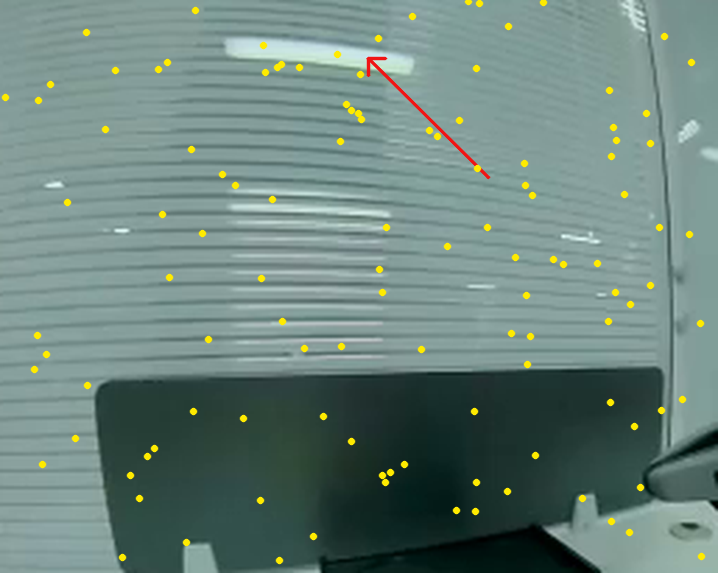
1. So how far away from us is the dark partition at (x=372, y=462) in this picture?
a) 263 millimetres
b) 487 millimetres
b
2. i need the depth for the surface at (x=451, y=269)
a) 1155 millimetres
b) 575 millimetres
b
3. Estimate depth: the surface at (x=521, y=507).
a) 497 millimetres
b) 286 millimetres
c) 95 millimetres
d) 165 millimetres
a
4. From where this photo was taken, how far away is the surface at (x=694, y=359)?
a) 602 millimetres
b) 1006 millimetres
a
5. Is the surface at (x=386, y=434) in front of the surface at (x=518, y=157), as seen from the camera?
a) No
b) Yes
b
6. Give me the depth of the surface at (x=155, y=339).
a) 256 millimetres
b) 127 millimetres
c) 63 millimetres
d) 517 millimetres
d
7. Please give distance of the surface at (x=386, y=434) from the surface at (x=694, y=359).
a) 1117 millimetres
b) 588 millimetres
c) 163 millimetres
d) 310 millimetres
b
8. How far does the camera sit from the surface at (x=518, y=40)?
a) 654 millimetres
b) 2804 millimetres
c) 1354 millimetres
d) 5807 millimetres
a
